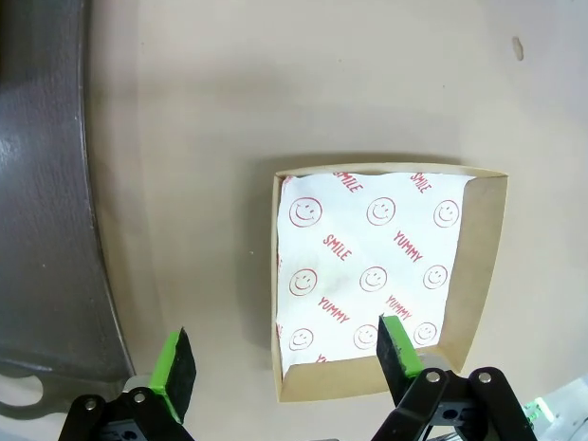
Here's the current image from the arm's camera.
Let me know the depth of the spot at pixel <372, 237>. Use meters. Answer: About 0.199 m
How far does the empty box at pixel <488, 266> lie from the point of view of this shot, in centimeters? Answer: About 18.9 cm
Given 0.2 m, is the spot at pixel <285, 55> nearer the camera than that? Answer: Yep
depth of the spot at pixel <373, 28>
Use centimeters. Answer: About 16.3 cm
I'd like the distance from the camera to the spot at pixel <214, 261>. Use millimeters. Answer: About 192 mm
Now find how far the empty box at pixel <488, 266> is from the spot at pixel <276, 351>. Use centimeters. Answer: About 13.9 cm
